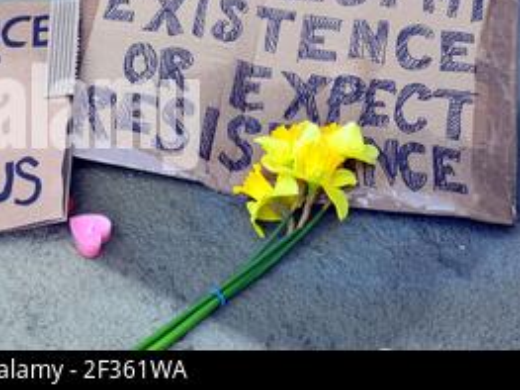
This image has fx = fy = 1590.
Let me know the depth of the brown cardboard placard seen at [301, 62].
1.69 m
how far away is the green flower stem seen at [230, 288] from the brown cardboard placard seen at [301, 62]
0.28 m
